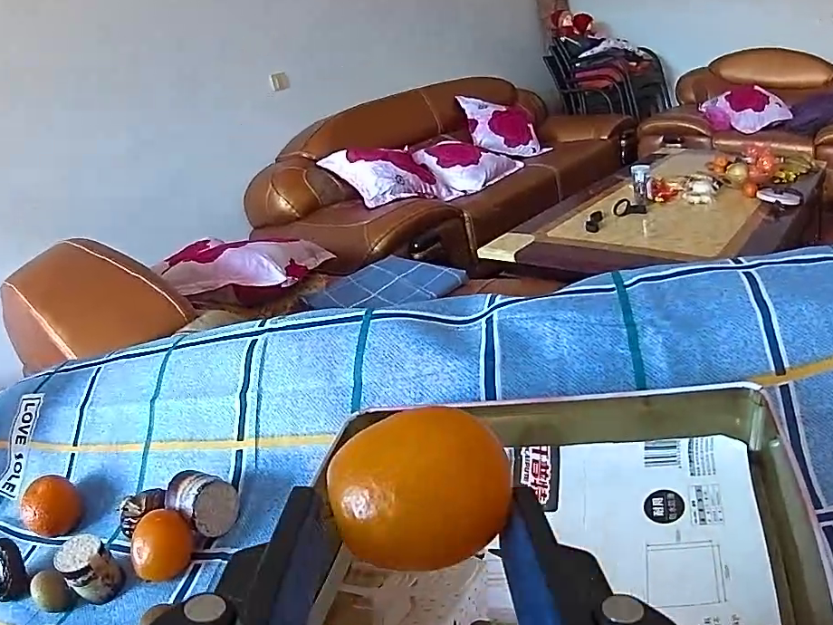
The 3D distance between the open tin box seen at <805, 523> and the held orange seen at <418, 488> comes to 14 centimeters.
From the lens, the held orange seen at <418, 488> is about 10 centimeters away.
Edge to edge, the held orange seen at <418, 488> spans 4 centimeters.
